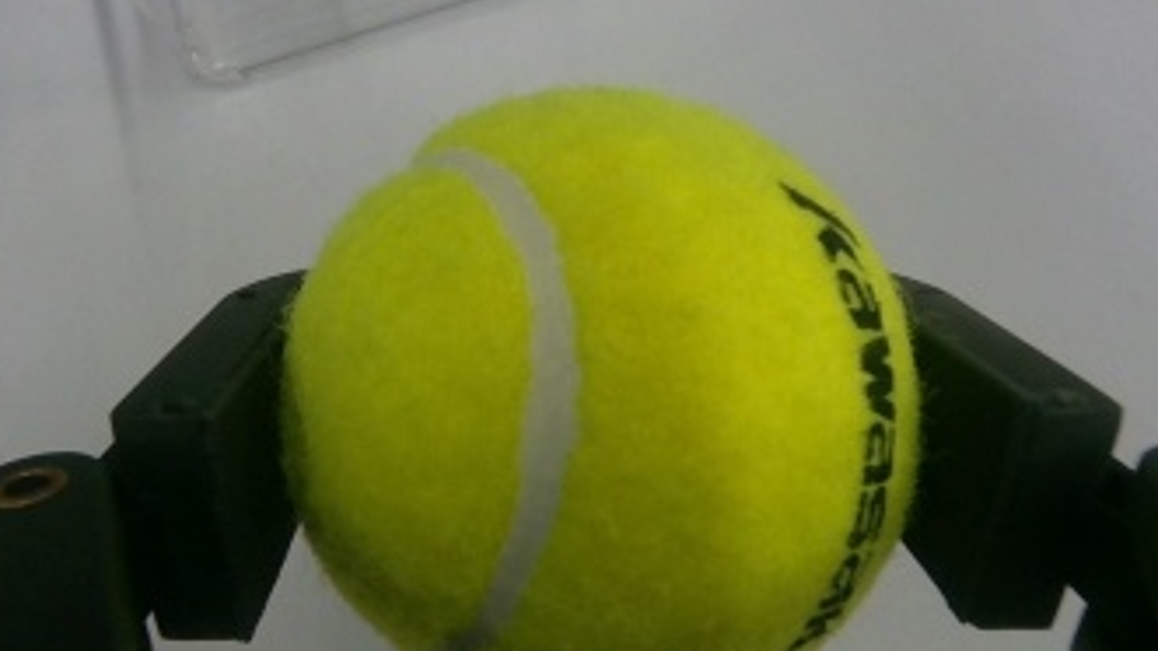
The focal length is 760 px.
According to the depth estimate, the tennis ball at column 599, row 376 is 2.5 inches from the camera.
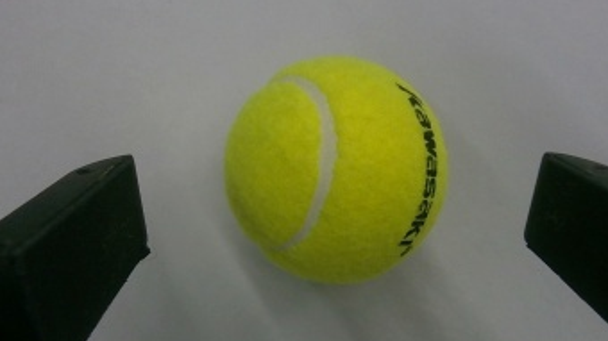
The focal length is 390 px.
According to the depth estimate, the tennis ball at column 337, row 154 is 3.6 inches from the camera.
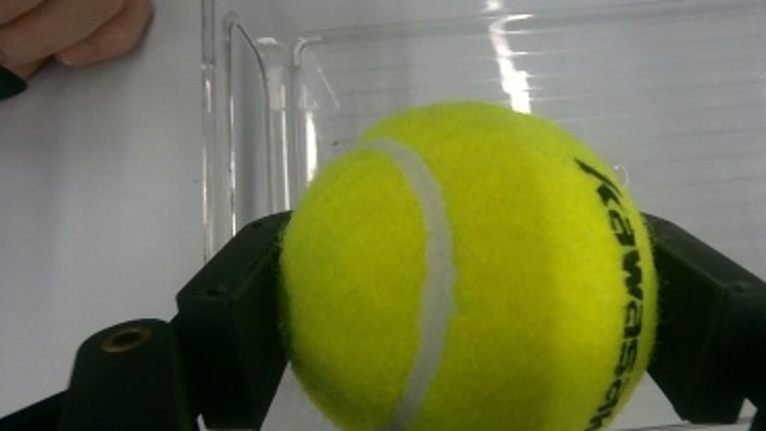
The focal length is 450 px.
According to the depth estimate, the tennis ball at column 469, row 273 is 2.6 inches from the camera.
